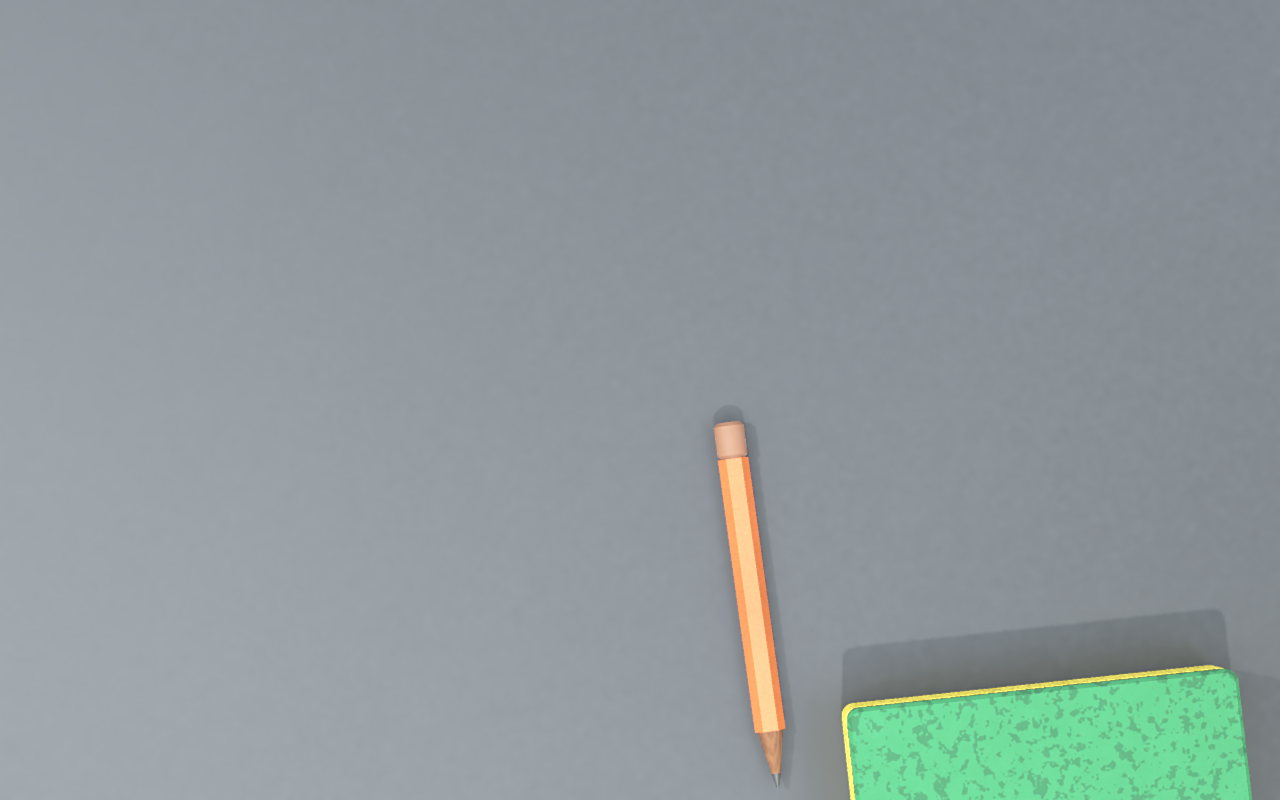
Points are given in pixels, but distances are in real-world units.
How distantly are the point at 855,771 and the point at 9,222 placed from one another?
10.75 inches

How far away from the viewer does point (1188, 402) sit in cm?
76.2

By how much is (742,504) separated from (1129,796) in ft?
0.418

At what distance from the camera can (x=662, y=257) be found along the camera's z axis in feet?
2.506

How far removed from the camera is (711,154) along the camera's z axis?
0.765 meters

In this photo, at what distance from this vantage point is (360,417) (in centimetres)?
76.2

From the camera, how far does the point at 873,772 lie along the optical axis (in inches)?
28.86

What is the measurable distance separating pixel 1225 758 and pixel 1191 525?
0.066 m

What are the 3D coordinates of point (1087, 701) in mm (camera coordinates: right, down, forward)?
(117, 79, 734)

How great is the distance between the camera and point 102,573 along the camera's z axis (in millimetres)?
760

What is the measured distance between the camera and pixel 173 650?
759 millimetres

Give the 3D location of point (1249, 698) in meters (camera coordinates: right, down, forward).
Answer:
(0.165, 0.081, 0.758)

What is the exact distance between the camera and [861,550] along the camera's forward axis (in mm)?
760

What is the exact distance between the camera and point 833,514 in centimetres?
76.0

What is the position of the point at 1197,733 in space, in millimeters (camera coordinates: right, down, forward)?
(146, 87, 733)

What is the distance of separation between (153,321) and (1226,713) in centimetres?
30.6

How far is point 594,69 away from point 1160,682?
0.224 meters
